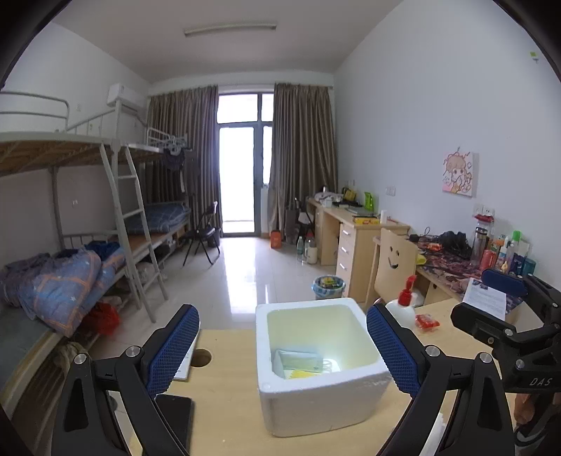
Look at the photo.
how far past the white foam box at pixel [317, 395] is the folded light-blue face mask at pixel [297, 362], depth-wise The folded light-blue face mask at pixel [297, 362] is farther by 0.16 m.
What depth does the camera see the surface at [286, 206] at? It's 3.50 m away.
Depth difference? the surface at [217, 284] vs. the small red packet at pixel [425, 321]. 1.72 m more distance.
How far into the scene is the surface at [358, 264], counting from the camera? Close to 1.73 m.
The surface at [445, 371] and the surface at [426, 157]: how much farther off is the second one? 1.30 m, approximately.
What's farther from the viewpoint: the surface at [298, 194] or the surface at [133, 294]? The surface at [298, 194] is the more distant one.
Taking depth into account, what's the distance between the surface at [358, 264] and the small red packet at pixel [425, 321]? About 1.29 m apart.
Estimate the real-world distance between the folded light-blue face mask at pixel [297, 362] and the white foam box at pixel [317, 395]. 0.17 m or so.
